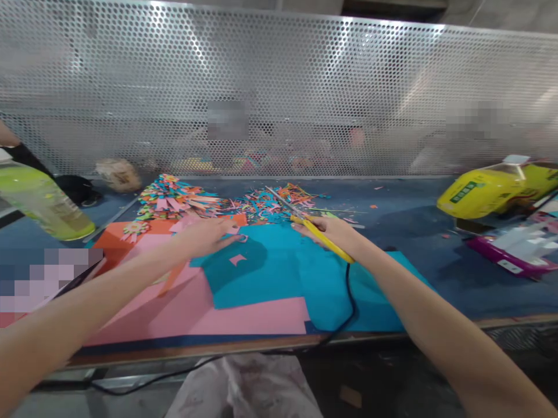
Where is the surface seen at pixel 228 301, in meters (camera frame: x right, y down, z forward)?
(-0.071, 0.171, 0.247)

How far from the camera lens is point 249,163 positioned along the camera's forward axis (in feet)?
2.525

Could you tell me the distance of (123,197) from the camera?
50.1 centimetres

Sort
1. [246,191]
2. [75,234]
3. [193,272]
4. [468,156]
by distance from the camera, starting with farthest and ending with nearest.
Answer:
[468,156] → [246,191] → [75,234] → [193,272]

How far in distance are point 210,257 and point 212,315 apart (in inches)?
4.64

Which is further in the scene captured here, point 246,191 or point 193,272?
point 246,191

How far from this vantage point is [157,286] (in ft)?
0.861

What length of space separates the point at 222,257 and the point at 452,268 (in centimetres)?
42.3

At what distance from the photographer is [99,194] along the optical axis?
48.1cm

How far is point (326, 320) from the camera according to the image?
242 millimetres

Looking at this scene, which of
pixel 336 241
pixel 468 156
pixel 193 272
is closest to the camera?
pixel 336 241

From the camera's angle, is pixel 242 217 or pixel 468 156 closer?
pixel 242 217

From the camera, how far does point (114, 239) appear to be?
0.341 meters

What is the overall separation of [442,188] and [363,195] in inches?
12.80

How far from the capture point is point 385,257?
0.798 feet

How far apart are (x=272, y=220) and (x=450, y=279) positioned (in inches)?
13.64

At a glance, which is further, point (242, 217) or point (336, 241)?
point (242, 217)

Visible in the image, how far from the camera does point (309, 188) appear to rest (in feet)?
2.059

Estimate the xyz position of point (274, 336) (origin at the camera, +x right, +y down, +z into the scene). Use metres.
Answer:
(-0.006, 0.206, 0.220)

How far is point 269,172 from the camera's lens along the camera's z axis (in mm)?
719

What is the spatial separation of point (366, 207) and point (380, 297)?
326 millimetres

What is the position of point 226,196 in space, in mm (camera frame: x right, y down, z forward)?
(-158, -49, 532)

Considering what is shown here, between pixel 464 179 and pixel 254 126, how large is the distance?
3.241ft
